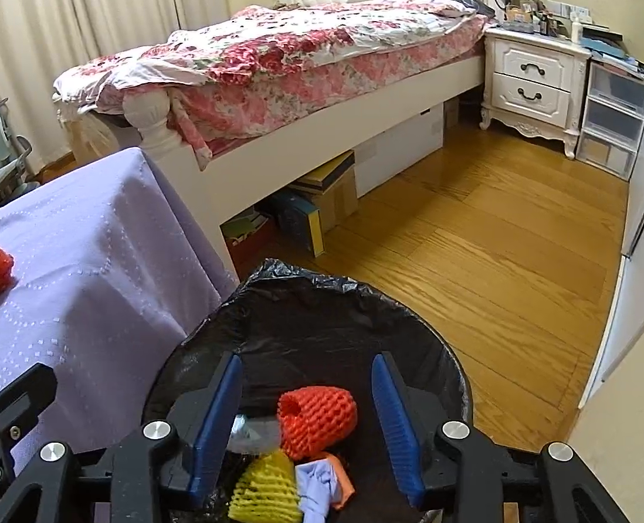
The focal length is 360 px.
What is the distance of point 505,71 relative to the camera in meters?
1.42

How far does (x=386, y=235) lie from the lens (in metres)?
1.15

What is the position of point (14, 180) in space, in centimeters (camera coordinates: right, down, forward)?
(-211.1, -58.2, 177.7)

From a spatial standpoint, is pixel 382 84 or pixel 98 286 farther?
pixel 382 84

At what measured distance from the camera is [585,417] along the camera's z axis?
0.50 metres

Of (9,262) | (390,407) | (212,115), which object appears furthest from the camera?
(212,115)

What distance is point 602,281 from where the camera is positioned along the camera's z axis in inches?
34.57

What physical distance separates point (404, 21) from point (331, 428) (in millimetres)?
1296

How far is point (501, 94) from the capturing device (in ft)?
4.96

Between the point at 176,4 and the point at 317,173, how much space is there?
264.4cm

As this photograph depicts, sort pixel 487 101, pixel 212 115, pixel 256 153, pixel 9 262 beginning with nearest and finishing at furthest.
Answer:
1. pixel 9 262
2. pixel 212 115
3. pixel 256 153
4. pixel 487 101

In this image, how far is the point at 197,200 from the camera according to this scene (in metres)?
0.74

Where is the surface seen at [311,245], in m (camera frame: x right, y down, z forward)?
(-0.031, -0.047, 1.089)

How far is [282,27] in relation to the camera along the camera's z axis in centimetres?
91.8

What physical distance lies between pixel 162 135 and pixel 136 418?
56.0 centimetres

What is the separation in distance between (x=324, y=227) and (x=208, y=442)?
1.07 m

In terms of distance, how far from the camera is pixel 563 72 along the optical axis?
1.22 metres

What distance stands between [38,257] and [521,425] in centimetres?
85.8

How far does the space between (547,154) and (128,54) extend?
222.8 cm

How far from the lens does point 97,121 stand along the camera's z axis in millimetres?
916

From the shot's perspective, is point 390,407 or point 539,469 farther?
point 390,407

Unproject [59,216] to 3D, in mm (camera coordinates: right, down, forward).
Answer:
(-261, -47, 291)

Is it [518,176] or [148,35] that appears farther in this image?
[148,35]
